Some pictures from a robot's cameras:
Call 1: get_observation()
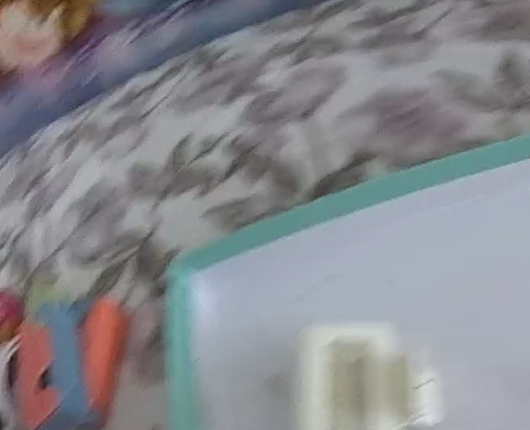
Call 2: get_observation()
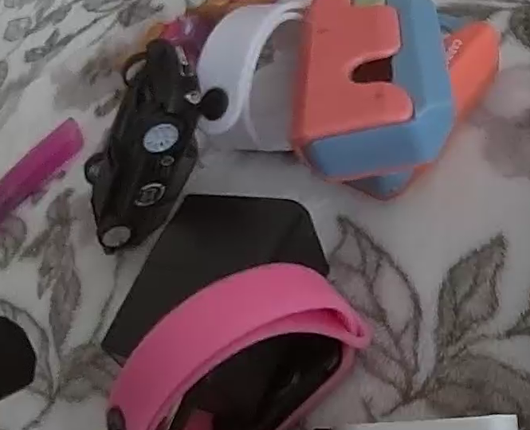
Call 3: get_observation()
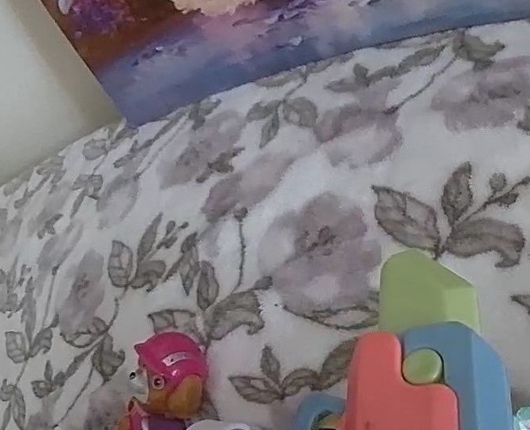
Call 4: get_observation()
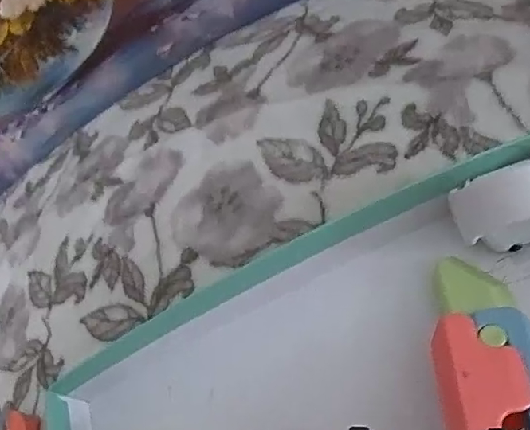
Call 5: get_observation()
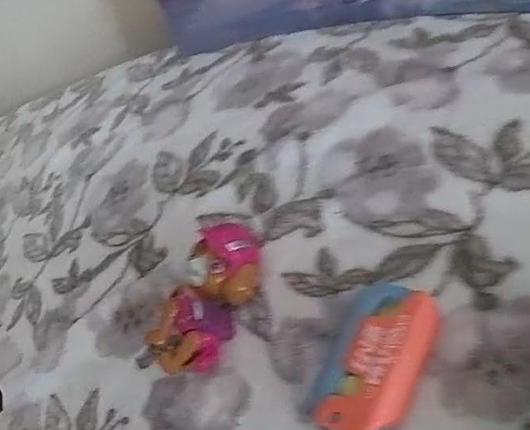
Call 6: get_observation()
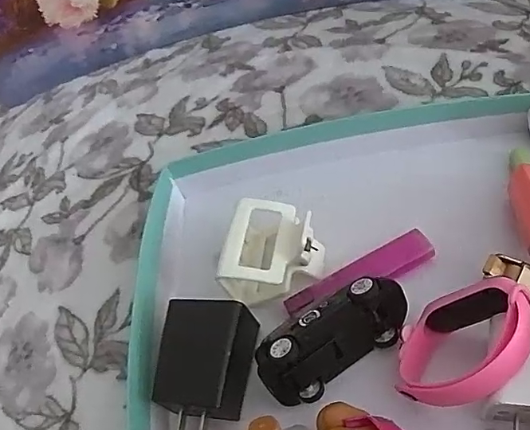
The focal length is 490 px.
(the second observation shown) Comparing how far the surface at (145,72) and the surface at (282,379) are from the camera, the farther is the surface at (145,72).
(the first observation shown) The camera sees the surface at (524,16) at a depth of 29.4 cm.
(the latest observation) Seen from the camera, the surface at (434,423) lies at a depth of 18.9 cm.
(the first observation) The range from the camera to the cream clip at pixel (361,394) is 16.3 cm.
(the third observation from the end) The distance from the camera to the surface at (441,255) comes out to 20.5 cm.
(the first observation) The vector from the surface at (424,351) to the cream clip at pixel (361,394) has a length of 3.9 cm.
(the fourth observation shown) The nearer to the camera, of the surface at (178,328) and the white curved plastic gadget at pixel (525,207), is the white curved plastic gadget at pixel (525,207).
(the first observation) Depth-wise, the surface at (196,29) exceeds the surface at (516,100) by 16.2 cm.
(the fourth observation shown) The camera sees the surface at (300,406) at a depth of 20.3 cm.
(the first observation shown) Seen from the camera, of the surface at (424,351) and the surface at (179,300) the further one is the surface at (179,300).
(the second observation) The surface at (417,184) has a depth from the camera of 14.8 cm.
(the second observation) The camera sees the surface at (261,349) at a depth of 11.4 cm.
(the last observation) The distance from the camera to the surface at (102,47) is 52.9 cm.
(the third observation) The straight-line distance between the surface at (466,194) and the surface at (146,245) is 21.5 cm.
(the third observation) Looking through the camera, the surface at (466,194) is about 22.0 cm away.
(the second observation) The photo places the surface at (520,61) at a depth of 16.0 cm.
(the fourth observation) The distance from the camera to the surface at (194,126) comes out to 33.9 cm.
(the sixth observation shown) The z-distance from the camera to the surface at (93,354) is 27.7 cm.
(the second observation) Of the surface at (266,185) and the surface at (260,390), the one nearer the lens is the surface at (260,390).
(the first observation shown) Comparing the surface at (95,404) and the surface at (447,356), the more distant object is the surface at (95,404).
